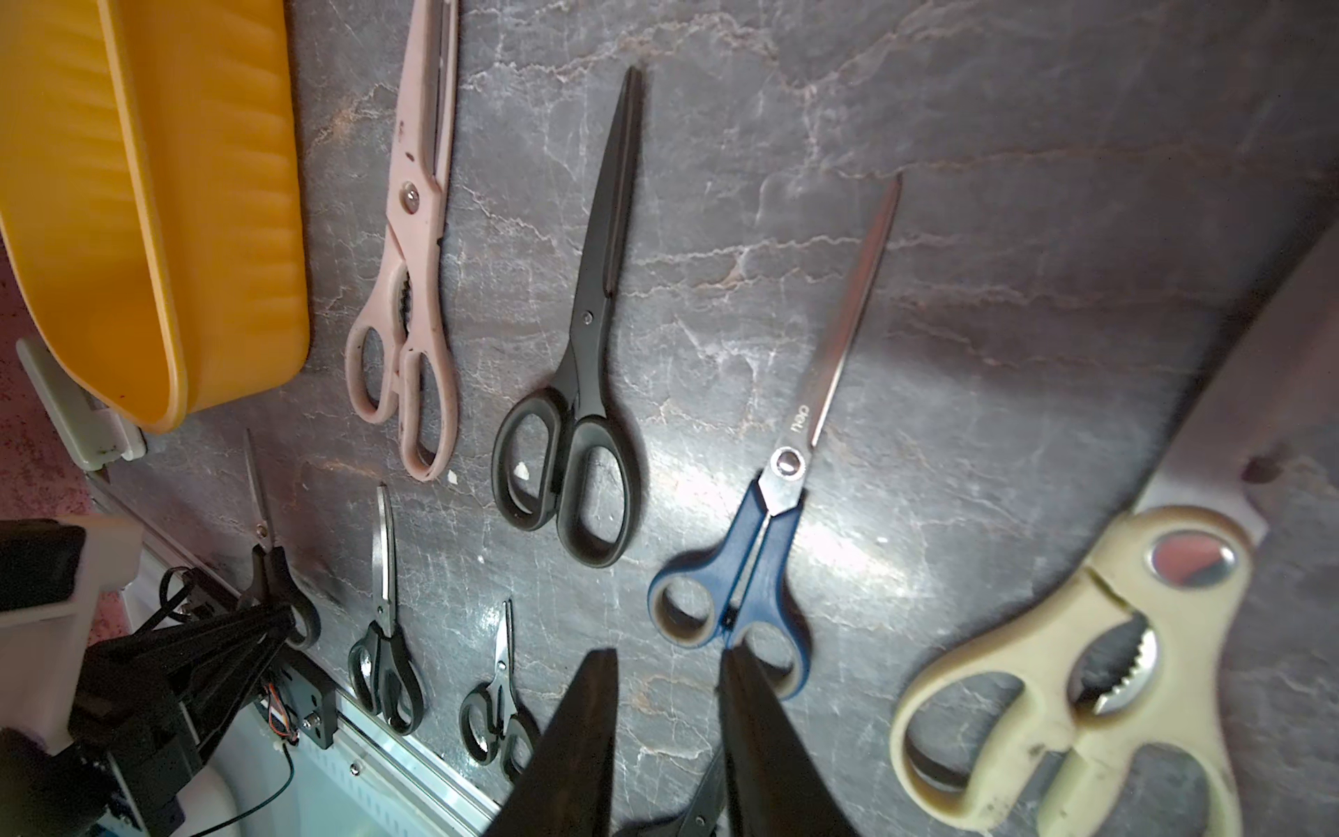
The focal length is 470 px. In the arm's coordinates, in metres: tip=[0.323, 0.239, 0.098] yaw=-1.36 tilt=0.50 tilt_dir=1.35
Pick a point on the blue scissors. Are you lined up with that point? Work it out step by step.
Blue scissors: at (774, 498)
Spot straight below the gripper: (766, 511)
Offset right in the picture ≈ 0.002 m
Offset up in the picture ≈ 0.005 m
Picture right, in the arm's axes = (cos(yaw), sin(yaw)) = (cos(-1.36), sin(-1.36)) = (0.209, -0.978)
Picture up, in the arm's axes = (-sin(yaw), cos(yaw)) = (0.978, 0.209)
Move = offset right × picture right + offset up × picture up = 0.002 × (0.209, -0.978) + 0.005 × (0.978, 0.209) = (0.005, -0.001) m
New position = tip + move = (0.323, 0.239) + (0.005, -0.001) = (0.328, 0.238) m
Length of the move = √(0.005² + (-0.001)²) = 0.005 m
Lined up (within 0.02 m)? 0.005 < 0.02, so yes
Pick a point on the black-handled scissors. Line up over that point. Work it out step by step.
Black-handled scissors: at (565, 405)
Spot straight below the gripper: (766, 511)
Offset right in the picture ≈ -0.083 m
Offset up in the picture ≈ 0.026 m
Picture right, in the arm's axes = (cos(yaw), sin(yaw)) = (cos(-1.36), sin(-1.36)) = (0.209, -0.978)
Picture up, in the arm's axes = (-sin(yaw), cos(yaw)) = (0.978, 0.209)
Move = offset right × picture right + offset up × picture up = -0.083 × (0.209, -0.978) + 0.026 × (0.978, 0.209) = (0.008, 0.087) m
New position = tip + move = (0.323, 0.239) + (0.008, 0.087) = (0.331, 0.326) m
Length of the move = √(0.008² + 0.087²) = 0.087 m
Lined up to begin with (within 0.02 m)? 0.087 ≥ 0.02, so no
